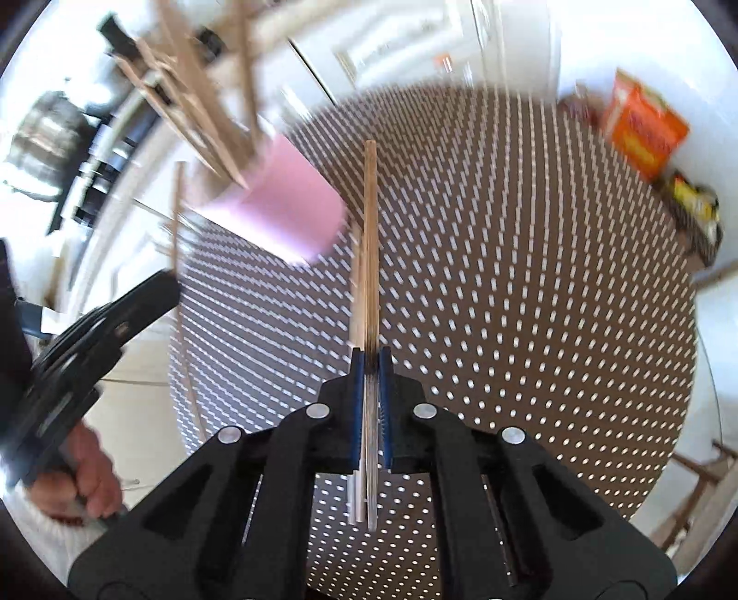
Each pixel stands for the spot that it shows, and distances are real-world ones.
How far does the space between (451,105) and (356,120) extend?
103 millimetres

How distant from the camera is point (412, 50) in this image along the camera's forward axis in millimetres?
407

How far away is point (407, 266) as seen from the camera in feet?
0.692

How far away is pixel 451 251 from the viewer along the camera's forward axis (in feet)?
0.663

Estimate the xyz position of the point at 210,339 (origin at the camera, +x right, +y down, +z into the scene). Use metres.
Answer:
(-0.171, 0.057, 0.266)

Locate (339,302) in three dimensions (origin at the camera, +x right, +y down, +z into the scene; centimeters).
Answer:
(-2.4, 1.3, 22.3)

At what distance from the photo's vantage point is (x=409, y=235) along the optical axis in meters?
0.217

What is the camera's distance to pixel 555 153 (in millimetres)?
187

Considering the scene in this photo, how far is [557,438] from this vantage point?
14.1 cm

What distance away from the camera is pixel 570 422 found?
141mm

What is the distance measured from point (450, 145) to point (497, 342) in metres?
0.171

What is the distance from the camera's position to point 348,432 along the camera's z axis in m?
0.077

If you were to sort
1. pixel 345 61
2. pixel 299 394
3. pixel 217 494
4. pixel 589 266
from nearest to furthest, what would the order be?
1. pixel 217 494
2. pixel 589 266
3. pixel 299 394
4. pixel 345 61

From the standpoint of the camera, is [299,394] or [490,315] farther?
[299,394]

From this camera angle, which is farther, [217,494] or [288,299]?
[288,299]

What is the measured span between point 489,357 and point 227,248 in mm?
281

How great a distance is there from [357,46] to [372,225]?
1.474 ft

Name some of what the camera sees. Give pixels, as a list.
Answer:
- orange box (645,134)
- chopstick (370,231)
- paler stick (354,296)
- pink cup (286,213)
